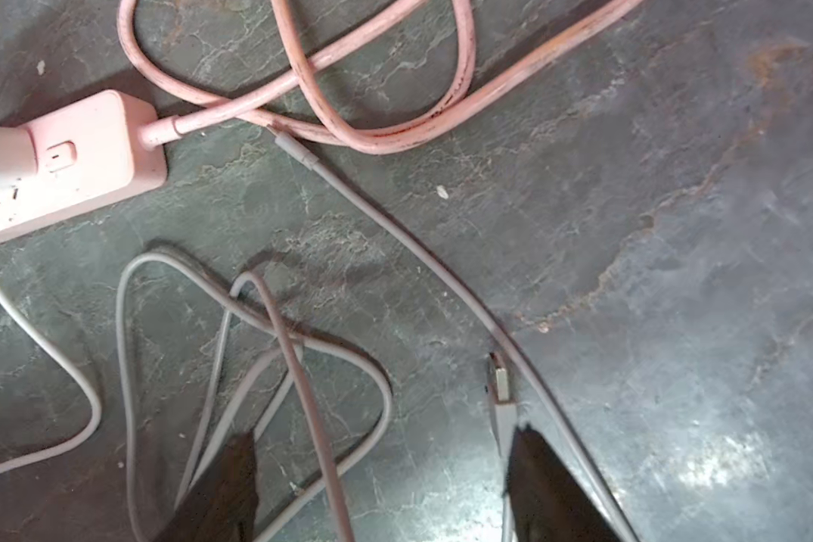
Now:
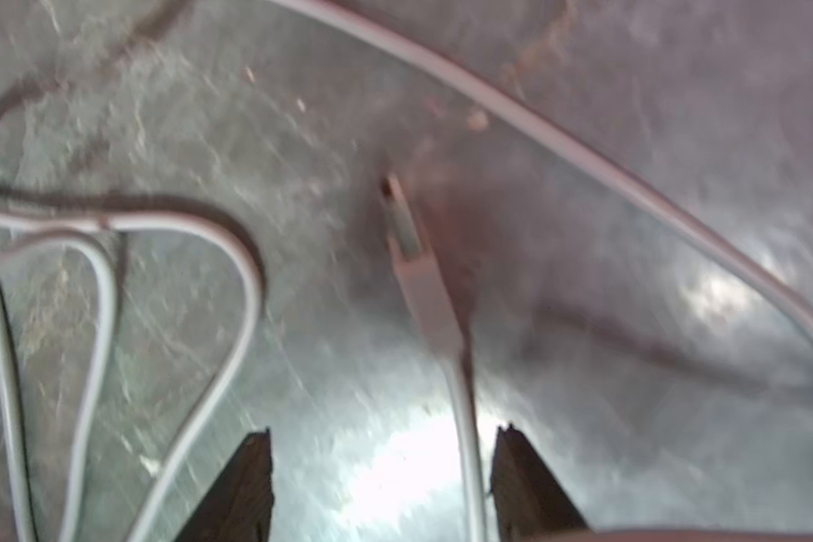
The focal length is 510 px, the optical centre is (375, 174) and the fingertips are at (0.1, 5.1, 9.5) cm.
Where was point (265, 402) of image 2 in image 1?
[385, 463]
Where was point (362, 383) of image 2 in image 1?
[449, 464]
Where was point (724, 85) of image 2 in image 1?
[672, 345]
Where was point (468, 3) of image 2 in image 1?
[548, 268]
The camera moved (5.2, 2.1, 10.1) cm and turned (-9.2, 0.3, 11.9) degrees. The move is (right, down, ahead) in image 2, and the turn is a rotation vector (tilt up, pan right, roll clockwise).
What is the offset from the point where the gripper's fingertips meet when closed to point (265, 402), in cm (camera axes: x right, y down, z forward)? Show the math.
Same point in image 1: (385, 463)
Lens distortion: small
With the camera's turn undone = (385, 463) rotated by (9.2, -0.3, -11.9) degrees = (429, 356)
Parallax in x = 429 - 265 = 164 px
Pixels from centre = 429 - 375 = 54 px
Depth = (focal length * move right - pixels from centre * move ahead) / parallax = (510 * 5.2 - 54 * 10.1) / 164 = (2652 - 545.4) / 164 = 2106.6 / 164 = 12.8 cm
Right of the camera ~ -2.8 cm
Down from the camera ~ 5.3 cm
Offset = (right, down, depth) - fingertips = (-2.8, 5.3, 12.8) - (0.1, 5.1, 9.5) = (-2.9, 0.2, 3.3) cm
Would the fingertips close on that exact spot? no
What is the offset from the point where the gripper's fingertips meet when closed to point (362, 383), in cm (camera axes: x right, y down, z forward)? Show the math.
Same point in image 1: (449, 464)
Lens distortion: small
With the camera's turn undone = (449, 464) rotated by (9.2, -0.3, -11.9) degrees = (487, 345)
Parallax in x = 487 - 362 = 125 px
Pixels from centre = 487 - 375 = 112 px
Depth = (focal length * move right - pixels from centre * move ahead) / parallax = (510 * 5.2 - 112 * 10.1) / 125 = (2652 - 1131.2) / 125 = 1520.8 / 125 = 12.2 cm
Right of the camera ~ -0.3 cm
Down from the camera ~ 4.7 cm
Offset = (right, down, depth) - fingertips = (-0.3, 4.7, 12.2) - (0.1, 5.1, 9.5) = (-0.4, -0.4, 2.7) cm
Would the fingertips close on that exact spot? no
